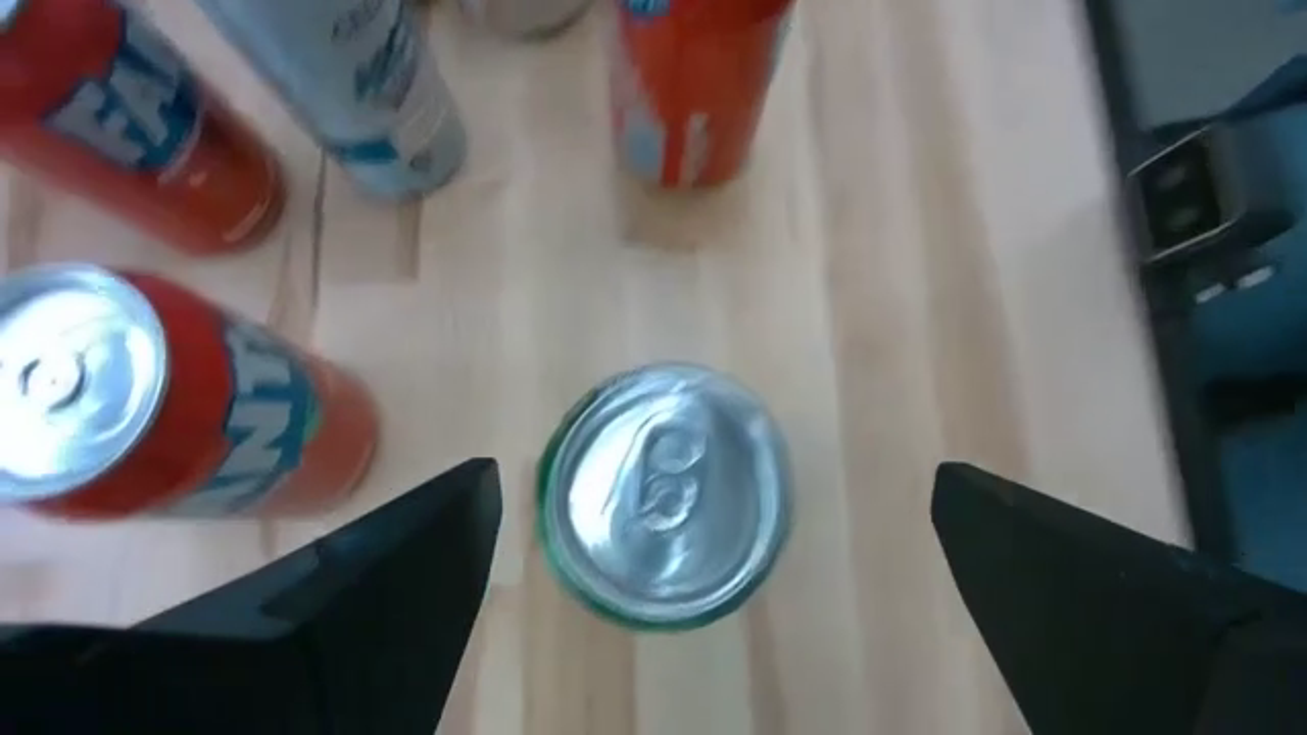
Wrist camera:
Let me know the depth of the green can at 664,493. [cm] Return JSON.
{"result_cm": 14.7}
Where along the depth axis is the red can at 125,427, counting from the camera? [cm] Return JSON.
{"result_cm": 14.9}
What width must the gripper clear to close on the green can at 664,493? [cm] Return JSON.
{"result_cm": 5.8}
